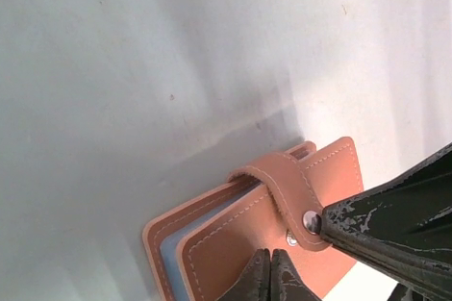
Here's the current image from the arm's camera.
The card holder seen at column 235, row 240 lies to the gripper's left.
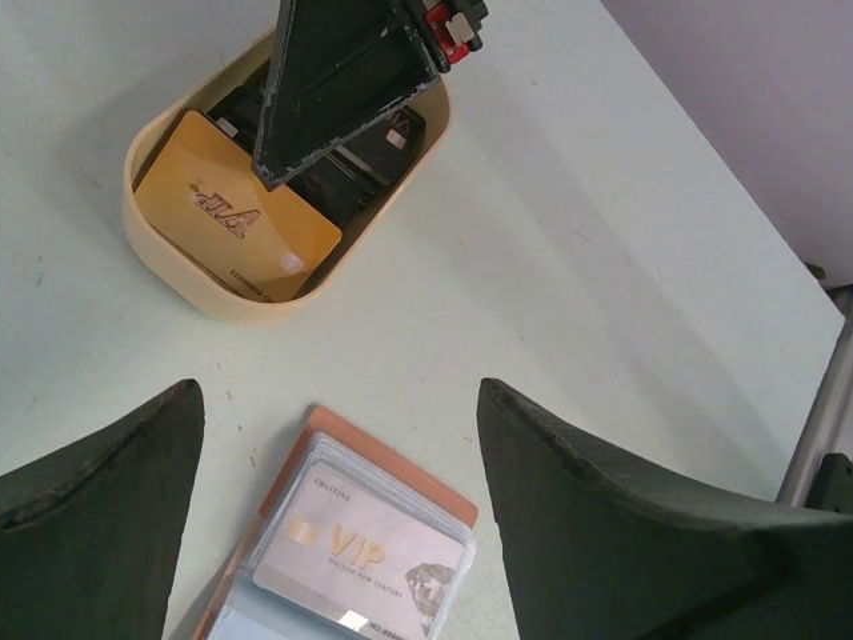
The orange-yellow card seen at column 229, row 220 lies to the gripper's left.
